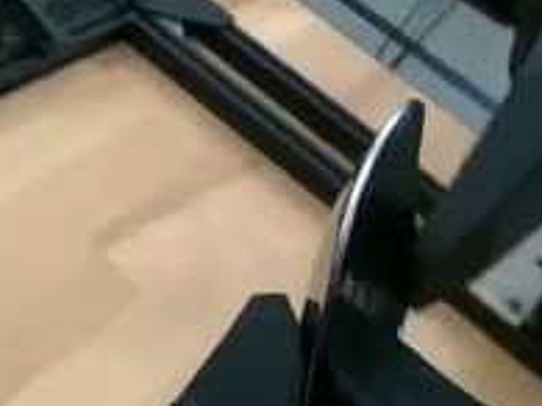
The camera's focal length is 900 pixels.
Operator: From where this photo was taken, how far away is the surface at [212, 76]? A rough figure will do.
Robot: 63 cm
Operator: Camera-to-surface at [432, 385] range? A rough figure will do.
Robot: 8 cm
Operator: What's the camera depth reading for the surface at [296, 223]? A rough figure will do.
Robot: 58 cm
